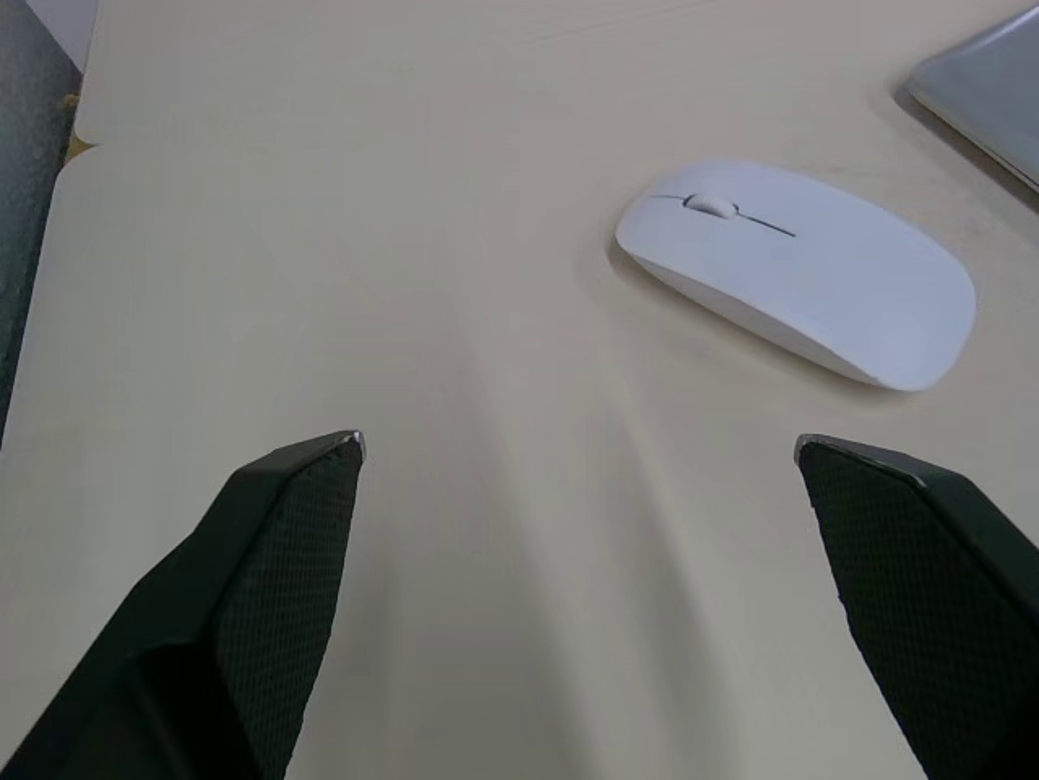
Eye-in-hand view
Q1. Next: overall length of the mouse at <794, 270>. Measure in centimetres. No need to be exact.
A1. 11 cm.

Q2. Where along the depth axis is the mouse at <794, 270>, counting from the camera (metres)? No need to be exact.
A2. 0.20 m.

